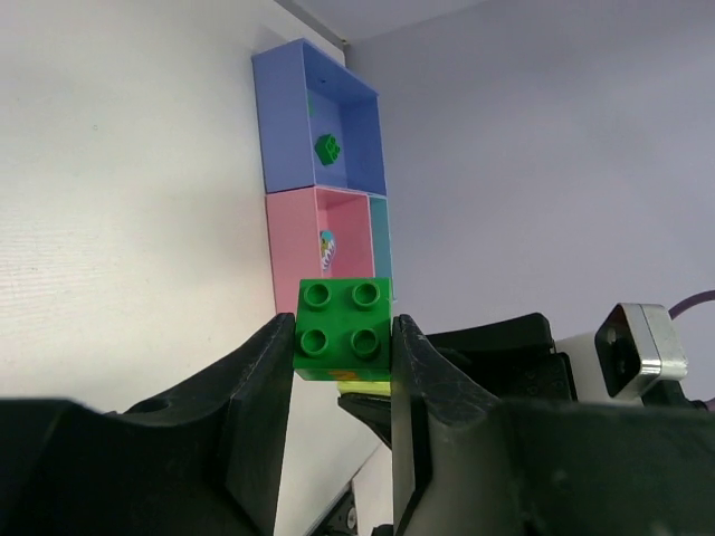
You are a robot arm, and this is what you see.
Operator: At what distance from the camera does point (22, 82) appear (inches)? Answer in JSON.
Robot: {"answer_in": 11.5}
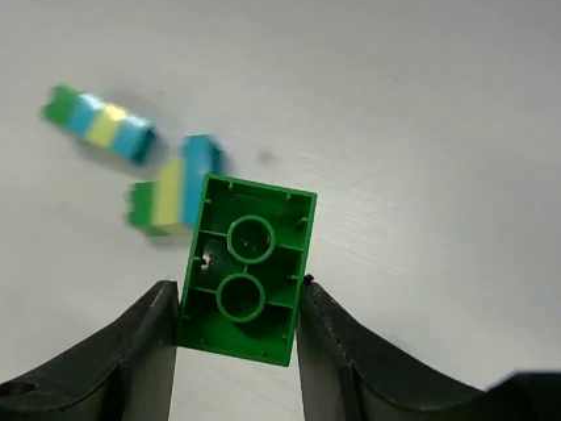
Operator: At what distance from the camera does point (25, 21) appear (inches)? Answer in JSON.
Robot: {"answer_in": 18.4}
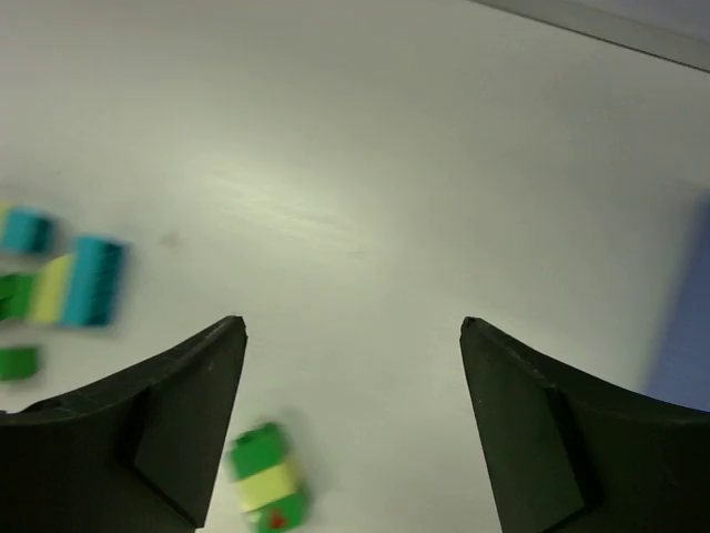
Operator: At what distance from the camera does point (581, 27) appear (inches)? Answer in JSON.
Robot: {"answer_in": 12.9}
